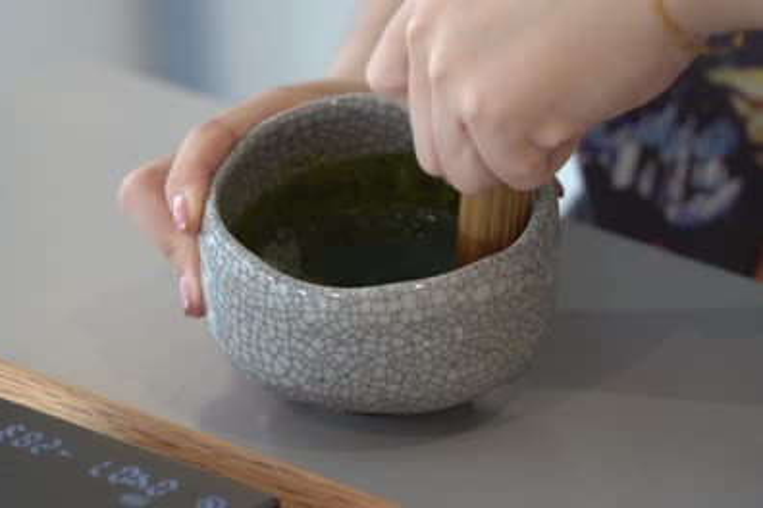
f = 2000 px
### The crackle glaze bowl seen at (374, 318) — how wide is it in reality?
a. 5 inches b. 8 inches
a.

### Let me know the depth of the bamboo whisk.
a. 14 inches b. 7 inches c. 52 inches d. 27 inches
d.

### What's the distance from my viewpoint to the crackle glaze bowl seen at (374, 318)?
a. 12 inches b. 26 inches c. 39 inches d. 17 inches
b.

